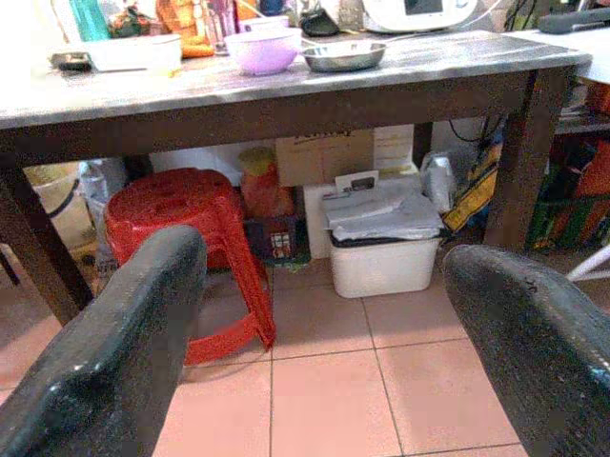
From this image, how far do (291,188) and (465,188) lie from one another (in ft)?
1.76

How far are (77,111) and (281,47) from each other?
0.34m

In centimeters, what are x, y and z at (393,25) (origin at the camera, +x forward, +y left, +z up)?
(91.7, -20.2, 48.1)

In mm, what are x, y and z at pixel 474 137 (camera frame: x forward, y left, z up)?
(1308, -563, 303)

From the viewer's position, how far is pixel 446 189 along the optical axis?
1.16m

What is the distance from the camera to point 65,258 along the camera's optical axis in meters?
0.85

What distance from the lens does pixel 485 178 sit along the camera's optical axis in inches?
41.02

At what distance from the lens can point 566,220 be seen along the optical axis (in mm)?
1161

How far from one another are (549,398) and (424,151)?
135.0 centimetres

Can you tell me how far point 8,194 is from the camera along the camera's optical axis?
718 mm

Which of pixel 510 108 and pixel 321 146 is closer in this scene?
pixel 510 108

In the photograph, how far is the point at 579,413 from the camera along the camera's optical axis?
6.0 cm

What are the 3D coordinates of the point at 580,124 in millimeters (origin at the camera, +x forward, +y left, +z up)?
(1016, -722, 271)

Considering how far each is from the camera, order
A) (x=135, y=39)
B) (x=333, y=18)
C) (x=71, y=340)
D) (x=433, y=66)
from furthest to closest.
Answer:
1. (x=333, y=18)
2. (x=135, y=39)
3. (x=433, y=66)
4. (x=71, y=340)

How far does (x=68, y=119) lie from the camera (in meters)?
0.60

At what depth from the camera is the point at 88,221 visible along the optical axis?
126.9 cm

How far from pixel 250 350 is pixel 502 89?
865 millimetres

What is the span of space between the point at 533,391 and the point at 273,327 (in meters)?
1.03

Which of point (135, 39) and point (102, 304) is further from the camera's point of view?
point (135, 39)

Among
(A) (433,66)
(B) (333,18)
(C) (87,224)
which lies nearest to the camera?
(A) (433,66)

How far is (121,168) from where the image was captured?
1.28m

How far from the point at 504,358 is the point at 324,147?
1.11 m

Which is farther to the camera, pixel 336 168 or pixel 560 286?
pixel 336 168
